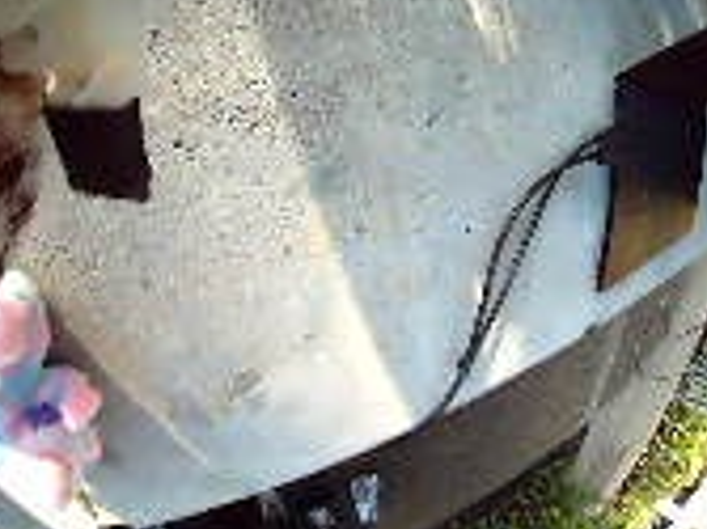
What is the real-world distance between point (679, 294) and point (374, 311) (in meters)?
2.81

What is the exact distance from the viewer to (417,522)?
1.24 metres

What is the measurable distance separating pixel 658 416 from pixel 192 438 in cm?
495.1

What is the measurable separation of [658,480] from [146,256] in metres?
6.23

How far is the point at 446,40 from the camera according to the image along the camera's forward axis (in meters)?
0.18

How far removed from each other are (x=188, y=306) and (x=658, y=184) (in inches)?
19.90

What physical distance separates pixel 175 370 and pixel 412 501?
1.42 m

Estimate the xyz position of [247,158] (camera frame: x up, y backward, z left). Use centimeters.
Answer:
(5.6, -16.5, 5.7)

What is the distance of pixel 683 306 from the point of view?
1751 millimetres

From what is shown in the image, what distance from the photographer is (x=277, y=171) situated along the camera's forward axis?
0.17 metres

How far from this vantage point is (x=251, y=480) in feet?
0.78

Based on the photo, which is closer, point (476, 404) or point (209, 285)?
point (209, 285)

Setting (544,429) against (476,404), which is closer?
(476,404)

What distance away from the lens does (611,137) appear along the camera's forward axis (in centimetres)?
23.3

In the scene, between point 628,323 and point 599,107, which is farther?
point 628,323

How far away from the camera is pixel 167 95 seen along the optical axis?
142 millimetres

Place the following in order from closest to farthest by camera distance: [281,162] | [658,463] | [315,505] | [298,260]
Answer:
[281,162] → [298,260] → [315,505] → [658,463]

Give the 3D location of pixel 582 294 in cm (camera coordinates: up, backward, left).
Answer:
(-3.0, -31.2, -26.5)

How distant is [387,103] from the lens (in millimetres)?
179

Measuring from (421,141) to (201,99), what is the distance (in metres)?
0.13

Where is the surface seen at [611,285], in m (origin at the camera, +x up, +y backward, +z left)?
(-0.020, -0.309, -0.311)

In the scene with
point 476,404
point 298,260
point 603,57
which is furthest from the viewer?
point 476,404

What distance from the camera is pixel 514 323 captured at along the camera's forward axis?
0.928 feet
